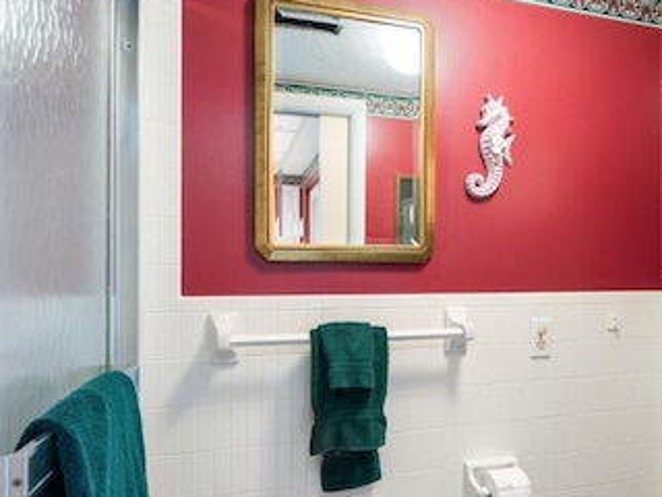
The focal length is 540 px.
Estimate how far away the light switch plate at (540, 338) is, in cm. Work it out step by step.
Opposite edges: (540, 317), (540, 359)
Real size ≈ 12.3 cm
Apparent size = 359 - 317 = 42 px
Distance = focal length * real size / apparent size = 540 * 12.3 / 42 = 158.1 cm
